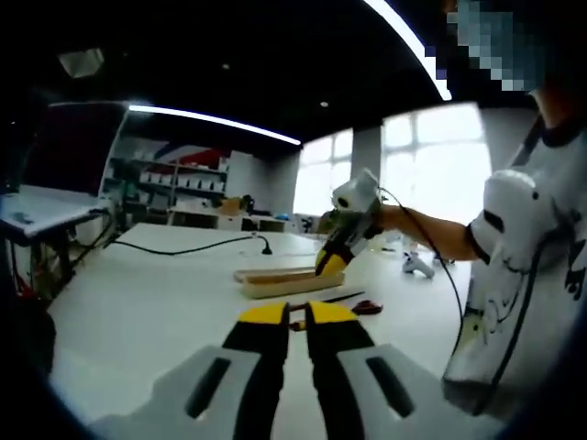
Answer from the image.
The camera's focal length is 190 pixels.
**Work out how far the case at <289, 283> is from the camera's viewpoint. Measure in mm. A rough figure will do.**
334 mm

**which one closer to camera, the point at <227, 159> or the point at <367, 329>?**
the point at <367, 329>

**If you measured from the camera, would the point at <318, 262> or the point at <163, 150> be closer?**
the point at <318, 262>

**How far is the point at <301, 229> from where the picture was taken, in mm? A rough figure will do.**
3547 mm

